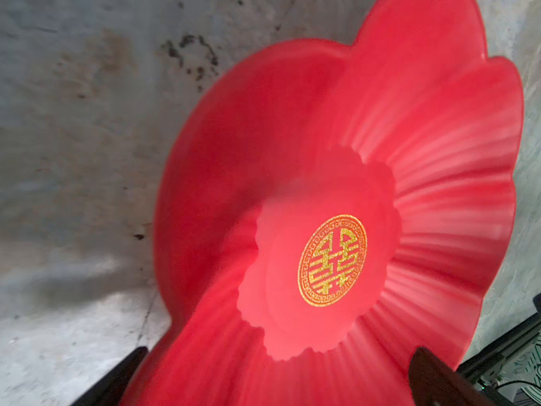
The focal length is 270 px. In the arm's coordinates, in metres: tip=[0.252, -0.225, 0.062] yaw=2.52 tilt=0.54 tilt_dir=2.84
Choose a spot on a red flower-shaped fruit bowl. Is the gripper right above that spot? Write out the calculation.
Red flower-shaped fruit bowl: pixel (338, 202)
Going straight down, the gripper lands at: (232, 291)
Error right in the picture ≈ 0.068 m
Error up in the picture ≈ 0.033 m
Picture right, in the arm's axes = (cos(yaw), sin(yaw)) = (cos(2.52), sin(2.52)) = (-0.813, 0.582)
Picture up, in the arm's axes = (-sin(yaw), cos(yaw)) = (-0.582, -0.813)
Move = error right * picture right + error up * picture up = 0.068 * (-0.813, 0.582) + 0.033 * (-0.582, -0.813) = (-0.074, 0.013) m
Goal = tip + move = (0.252, -0.225) + (-0.074, 0.013) = (0.178, -0.212) m
Length of the move = sqrt((-0.074)^2 + 0.013^2) = 0.075 m
Lined up (within 0.02 m)? 0.075 >= 0.02, so no
